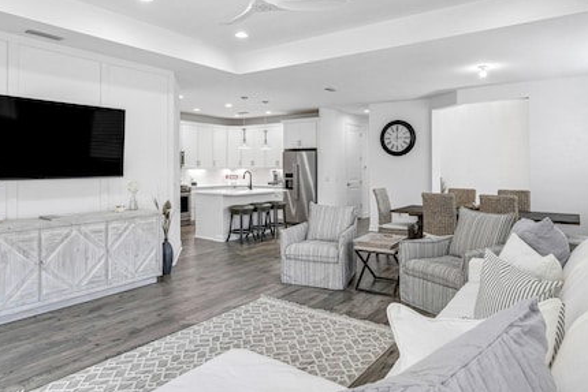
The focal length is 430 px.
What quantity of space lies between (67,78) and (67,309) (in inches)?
94.4

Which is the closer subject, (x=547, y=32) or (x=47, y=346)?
(x=47, y=346)

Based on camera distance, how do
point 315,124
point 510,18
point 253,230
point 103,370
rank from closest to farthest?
point 103,370
point 510,18
point 253,230
point 315,124

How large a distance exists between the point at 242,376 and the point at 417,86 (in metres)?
5.95

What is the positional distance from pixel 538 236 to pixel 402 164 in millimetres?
5598

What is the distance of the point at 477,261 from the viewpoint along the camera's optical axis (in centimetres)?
326

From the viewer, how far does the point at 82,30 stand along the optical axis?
3908 mm

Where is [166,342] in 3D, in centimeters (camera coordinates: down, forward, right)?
(111, 320, -97)

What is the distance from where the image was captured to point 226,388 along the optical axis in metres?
1.60

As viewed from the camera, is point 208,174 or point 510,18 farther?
point 208,174

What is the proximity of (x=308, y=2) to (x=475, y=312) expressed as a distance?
2269 mm

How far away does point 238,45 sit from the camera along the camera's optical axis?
5314 mm

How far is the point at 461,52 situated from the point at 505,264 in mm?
3421

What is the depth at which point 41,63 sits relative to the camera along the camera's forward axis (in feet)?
13.7

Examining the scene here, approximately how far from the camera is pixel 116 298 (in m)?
4.26

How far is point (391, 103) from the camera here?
26.9 feet

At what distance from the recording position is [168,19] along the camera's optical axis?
14.4 ft

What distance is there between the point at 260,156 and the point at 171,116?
5386 mm

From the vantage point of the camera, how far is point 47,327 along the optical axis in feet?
11.4

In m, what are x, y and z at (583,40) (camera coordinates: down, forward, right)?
(-1.54, 4.35, 2.83)

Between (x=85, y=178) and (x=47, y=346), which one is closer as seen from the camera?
(x=47, y=346)

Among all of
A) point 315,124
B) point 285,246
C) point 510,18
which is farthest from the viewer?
point 315,124

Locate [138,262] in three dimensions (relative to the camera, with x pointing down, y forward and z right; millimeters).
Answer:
(732, 4584, -1706)
